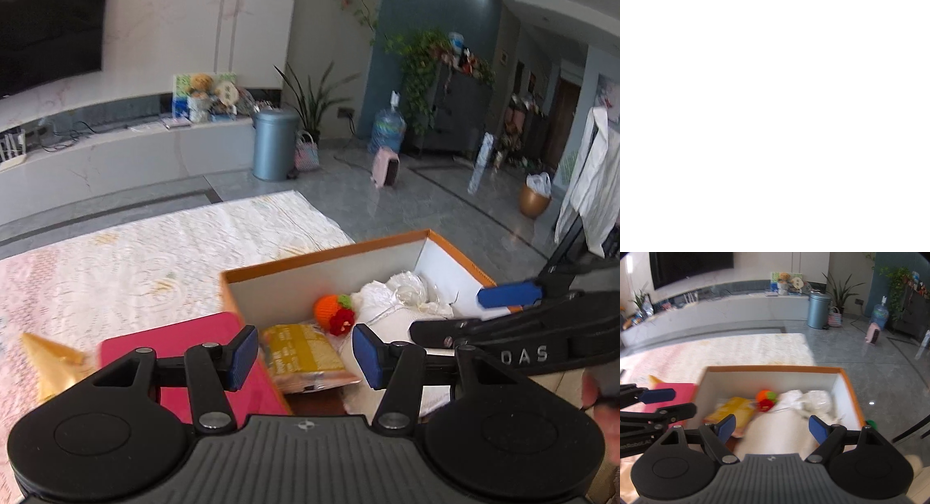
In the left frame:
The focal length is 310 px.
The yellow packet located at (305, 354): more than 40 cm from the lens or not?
No

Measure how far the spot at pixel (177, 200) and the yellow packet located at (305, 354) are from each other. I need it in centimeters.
136.7 cm

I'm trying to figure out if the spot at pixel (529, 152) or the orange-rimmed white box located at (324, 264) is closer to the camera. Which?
The orange-rimmed white box located at (324, 264)

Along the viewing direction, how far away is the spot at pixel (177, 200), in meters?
1.423 m

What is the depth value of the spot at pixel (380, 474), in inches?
1.8 in

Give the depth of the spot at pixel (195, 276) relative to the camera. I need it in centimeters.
42.2 cm

